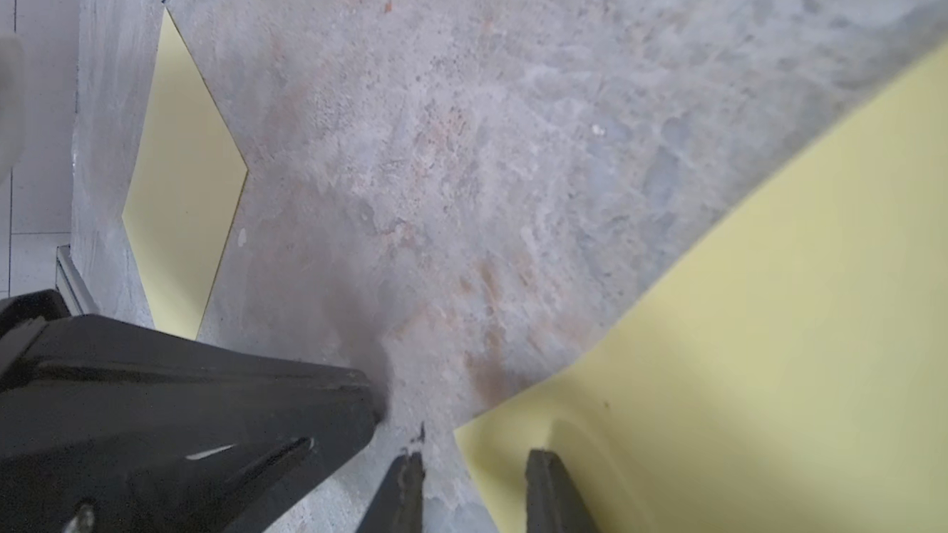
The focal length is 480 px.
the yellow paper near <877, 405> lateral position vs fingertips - 5.3cm right
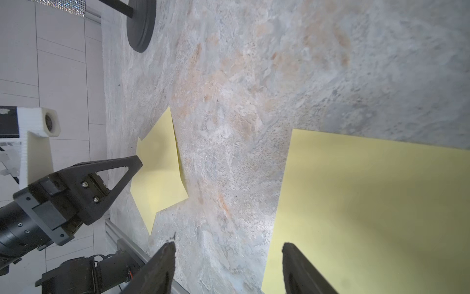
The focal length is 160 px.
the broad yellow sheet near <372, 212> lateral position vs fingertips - 9.0cm right
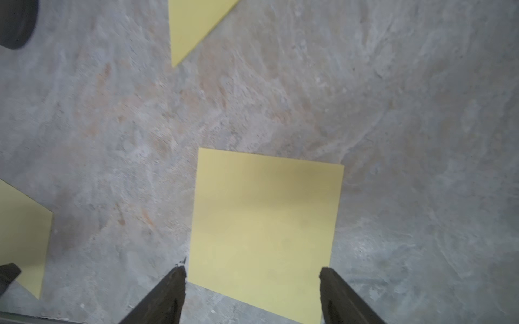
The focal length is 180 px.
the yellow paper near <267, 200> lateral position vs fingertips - 1.5cm right
